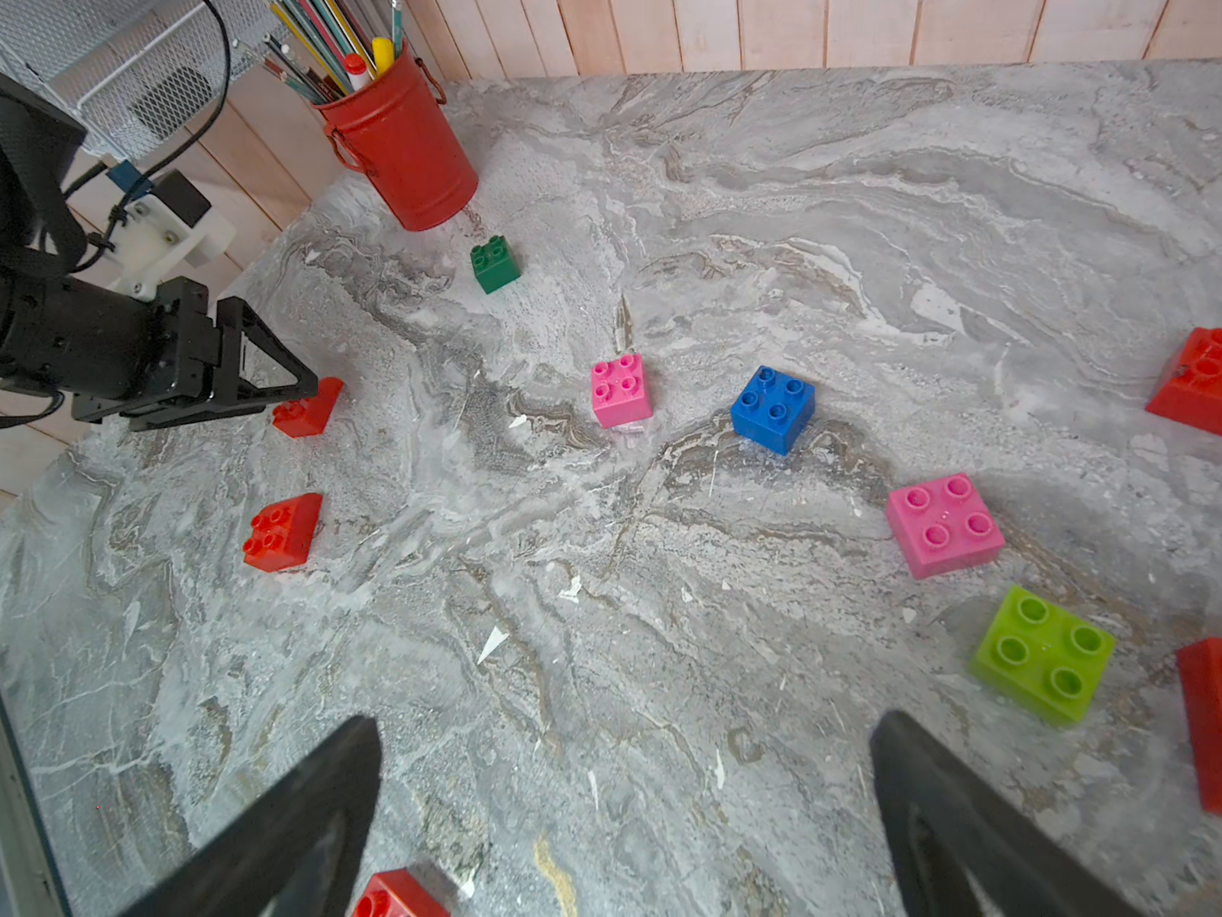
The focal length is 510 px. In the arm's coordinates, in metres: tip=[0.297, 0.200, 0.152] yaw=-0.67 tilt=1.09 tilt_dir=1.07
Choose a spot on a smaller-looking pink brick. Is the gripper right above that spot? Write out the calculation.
Smaller-looking pink brick: at (942, 523)
Spot straight below the gripper: (742, 789)
Gap right in the image ~ 0.095 m
Gap up in the image ~ 0.086 m
Image right, in the arm's axes = (cos(yaw), sin(yaw)) = (cos(-0.67), sin(-0.67)) = (0.784, -0.621)
Image up, in the arm's axes = (-sin(yaw), cos(yaw)) = (0.621, 0.784)
Move = gap right * image right + gap up * image up = 0.095 * (0.784, -0.621) + 0.086 * (0.621, 0.784) = (0.128, 0.008) m
Target = tip + move = (0.297, 0.200) + (0.128, 0.008) = (0.425, 0.208) m
Distance to move = sqrt(0.128**2 + 0.008**2) = 0.128 m
Lined up (within 0.02 m)? 0.128 >= 0.02, so no
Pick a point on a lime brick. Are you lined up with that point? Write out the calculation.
Lime brick: at (1043, 654)
Spot straight below the gripper: (742, 789)
Gap right in the image ~ 0.114 m
Gap up in the image ~ 0.035 m
Image right, in the arm's axes = (cos(yaw), sin(yaw)) = (cos(-0.67), sin(-0.67)) = (0.784, -0.621)
Image up, in the arm's axes = (-sin(yaw), cos(yaw)) = (0.621, 0.784)
Move = gap right * image right + gap up * image up = 0.114 * (0.784, -0.621) + 0.035 * (0.621, 0.784) = (0.111, -0.043) m
Target = tip + move = (0.297, 0.200) + (0.111, -0.043) = (0.408, 0.157) m
Distance to move = sqrt(0.111**2 + (-0.043)**2) = 0.119 m
Lined up (within 0.02 m)? 0.119 >= 0.02, so no
